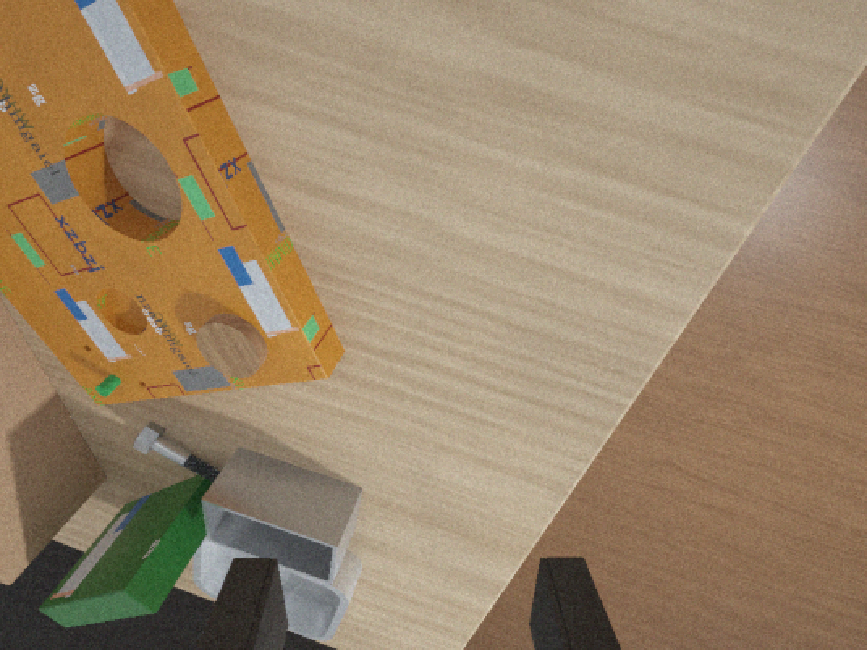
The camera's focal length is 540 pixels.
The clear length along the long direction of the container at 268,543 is 2.8 inches.
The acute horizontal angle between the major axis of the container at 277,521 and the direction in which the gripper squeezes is 9 deg.
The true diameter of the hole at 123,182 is 1.8 inches.
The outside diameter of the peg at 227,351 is 1.1 inches.
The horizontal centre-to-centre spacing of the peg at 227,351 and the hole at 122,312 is 2.2 inches.
